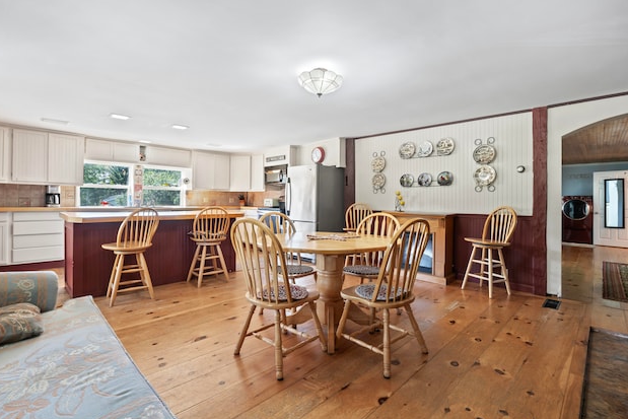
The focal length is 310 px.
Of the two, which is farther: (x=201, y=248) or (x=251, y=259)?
(x=201, y=248)

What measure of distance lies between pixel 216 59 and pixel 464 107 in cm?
274

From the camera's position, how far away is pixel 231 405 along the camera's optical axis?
155 cm

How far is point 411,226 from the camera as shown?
1.89m

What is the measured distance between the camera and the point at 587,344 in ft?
7.53

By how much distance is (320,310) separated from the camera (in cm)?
230

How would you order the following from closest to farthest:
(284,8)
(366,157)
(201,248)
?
(284,8), (201,248), (366,157)

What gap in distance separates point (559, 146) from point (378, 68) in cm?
239

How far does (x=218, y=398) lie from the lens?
1.60m

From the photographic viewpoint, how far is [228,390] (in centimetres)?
167

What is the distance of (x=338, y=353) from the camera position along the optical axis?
2099 millimetres

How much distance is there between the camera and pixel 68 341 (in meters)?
1.33

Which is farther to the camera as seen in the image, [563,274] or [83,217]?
[563,274]

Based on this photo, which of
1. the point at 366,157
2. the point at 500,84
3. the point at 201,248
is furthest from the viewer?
the point at 366,157

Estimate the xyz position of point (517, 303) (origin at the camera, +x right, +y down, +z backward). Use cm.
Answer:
(212, 98, -322)

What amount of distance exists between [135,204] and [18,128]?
1987 millimetres

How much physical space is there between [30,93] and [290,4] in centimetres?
315

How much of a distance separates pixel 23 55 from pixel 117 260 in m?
1.88

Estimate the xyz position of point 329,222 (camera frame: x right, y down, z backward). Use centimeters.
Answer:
(26, 22, -524)

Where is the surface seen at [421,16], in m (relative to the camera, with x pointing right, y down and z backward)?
(0.65, -1.16, -1.84)

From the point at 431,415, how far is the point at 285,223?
7.15ft

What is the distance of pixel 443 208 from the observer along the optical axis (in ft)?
14.3
